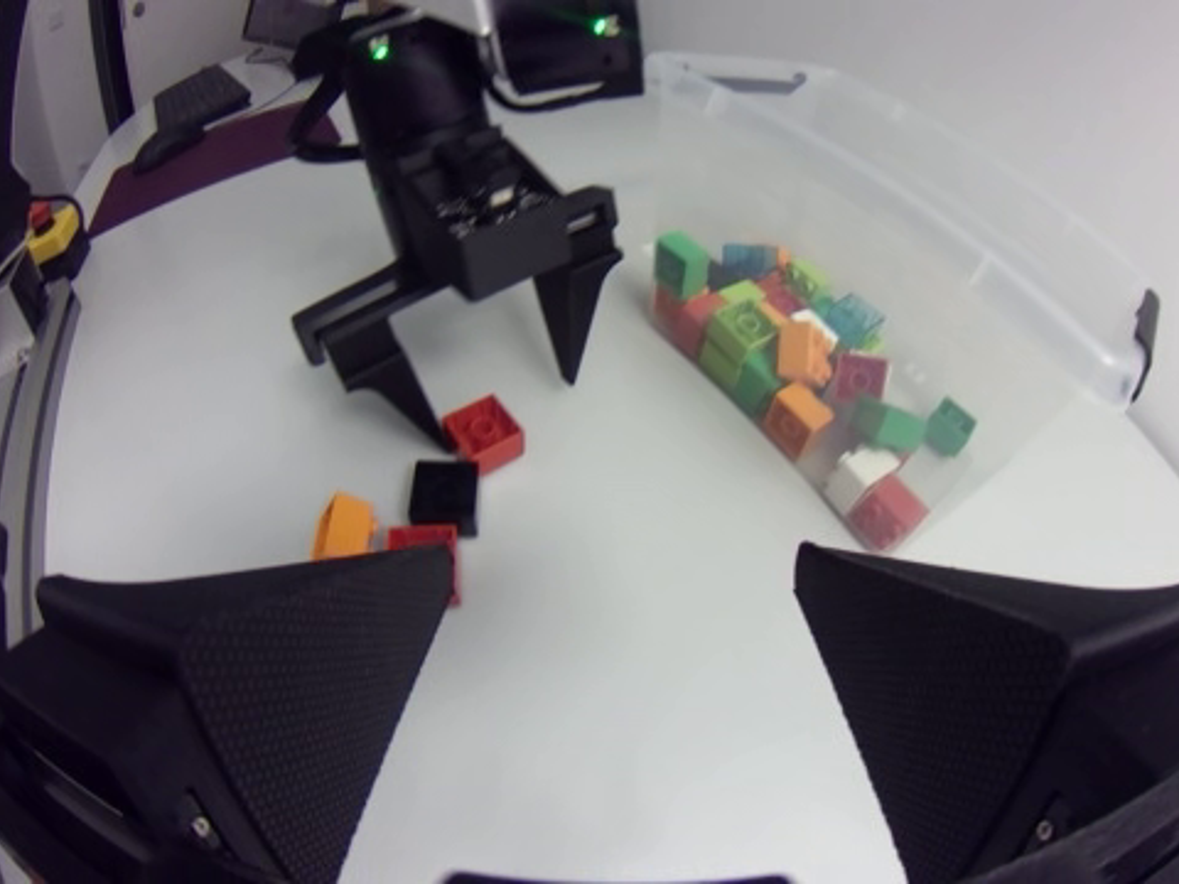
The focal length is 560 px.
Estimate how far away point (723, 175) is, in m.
0.254
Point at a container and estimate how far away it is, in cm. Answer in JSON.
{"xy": [868, 217], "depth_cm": 19.2}
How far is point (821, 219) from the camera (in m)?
0.216
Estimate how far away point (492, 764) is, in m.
0.191
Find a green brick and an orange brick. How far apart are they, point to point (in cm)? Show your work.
Green brick: pixel (890, 428), depth ≈ 23.9 cm
Orange brick: pixel (797, 418), depth ≈ 29.6 cm
Offset in the image plane ≈ 3.0 cm
Depth offset = 29.6 − 23.9 = 5.7 cm
Straight-line distance = √(offset in the image plane² + depth offset²) = √(3.0² + 5.7²) = 6.4 cm
